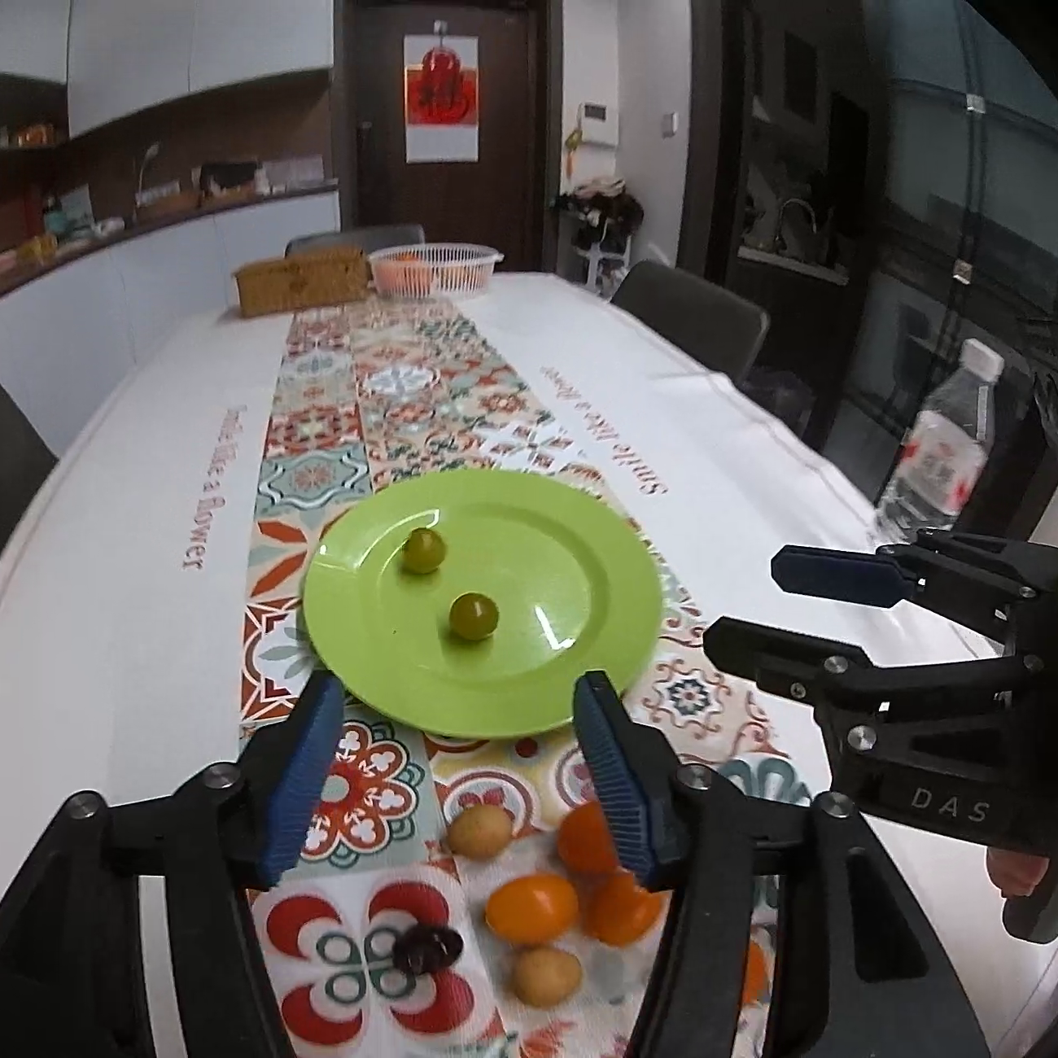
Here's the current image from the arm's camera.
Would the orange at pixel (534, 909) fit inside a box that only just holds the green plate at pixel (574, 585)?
yes
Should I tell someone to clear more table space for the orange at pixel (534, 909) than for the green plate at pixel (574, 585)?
no
